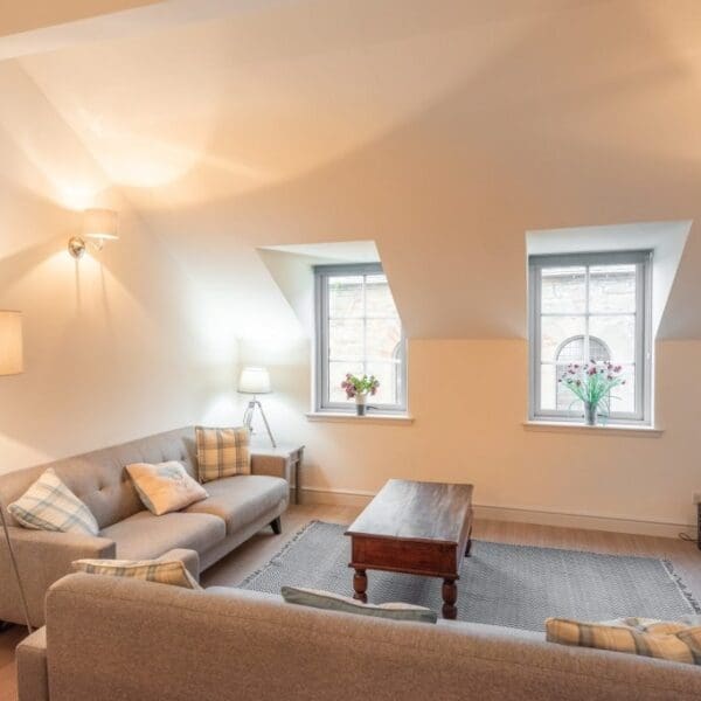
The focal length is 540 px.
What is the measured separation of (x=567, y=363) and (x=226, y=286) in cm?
276

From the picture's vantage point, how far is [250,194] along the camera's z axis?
345cm

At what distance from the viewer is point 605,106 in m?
2.47

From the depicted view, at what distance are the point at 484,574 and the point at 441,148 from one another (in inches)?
96.6

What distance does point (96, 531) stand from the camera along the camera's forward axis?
2.70 m

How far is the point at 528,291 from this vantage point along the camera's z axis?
4.13 m

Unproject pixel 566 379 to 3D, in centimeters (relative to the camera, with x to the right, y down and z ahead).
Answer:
(168, 22, 421)

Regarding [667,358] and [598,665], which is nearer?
[598,665]

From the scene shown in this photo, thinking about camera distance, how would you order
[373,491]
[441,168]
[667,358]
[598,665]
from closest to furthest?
1. [598,665]
2. [441,168]
3. [667,358]
4. [373,491]

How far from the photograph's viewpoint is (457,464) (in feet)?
14.1

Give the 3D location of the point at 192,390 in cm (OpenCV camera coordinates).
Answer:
(-125, 32, 429)

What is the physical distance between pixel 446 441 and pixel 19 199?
10.8 ft

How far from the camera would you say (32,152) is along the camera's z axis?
2898 mm

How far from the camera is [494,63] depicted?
2338 mm

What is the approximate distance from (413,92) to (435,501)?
2.18 meters

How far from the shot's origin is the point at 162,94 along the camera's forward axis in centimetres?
276

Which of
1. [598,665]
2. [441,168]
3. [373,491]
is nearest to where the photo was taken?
[598,665]

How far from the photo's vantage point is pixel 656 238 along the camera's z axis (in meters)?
3.66

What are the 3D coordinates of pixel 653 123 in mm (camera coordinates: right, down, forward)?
(1415, -1060, 2525)

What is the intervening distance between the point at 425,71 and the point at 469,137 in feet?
1.52

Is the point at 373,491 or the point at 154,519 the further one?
the point at 373,491

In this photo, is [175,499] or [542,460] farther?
[542,460]

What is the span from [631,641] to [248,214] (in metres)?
3.16
